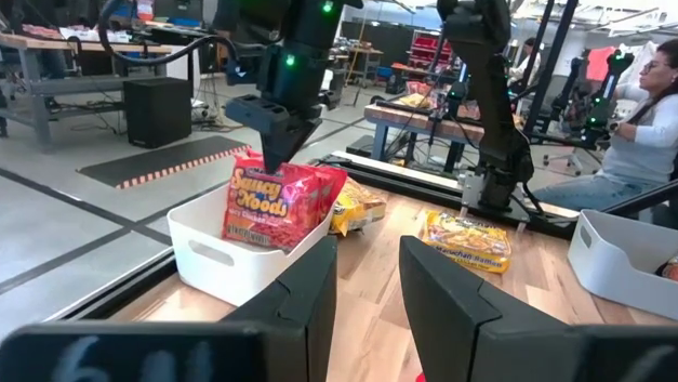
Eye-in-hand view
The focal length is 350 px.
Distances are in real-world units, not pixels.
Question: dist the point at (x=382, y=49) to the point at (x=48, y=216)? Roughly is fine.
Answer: 4.8 m

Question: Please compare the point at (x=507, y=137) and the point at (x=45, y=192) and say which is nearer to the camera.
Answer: the point at (x=507, y=137)

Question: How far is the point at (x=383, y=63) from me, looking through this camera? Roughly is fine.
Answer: 5.5 m

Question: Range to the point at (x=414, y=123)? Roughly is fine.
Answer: 1.8 m

